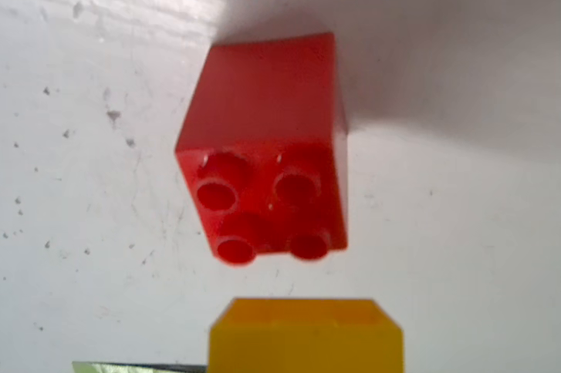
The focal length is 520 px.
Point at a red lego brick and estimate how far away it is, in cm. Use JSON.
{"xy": [259, 149], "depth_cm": 10.2}
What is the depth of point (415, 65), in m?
0.133
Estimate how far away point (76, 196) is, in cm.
16.7
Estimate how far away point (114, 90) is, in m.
0.143
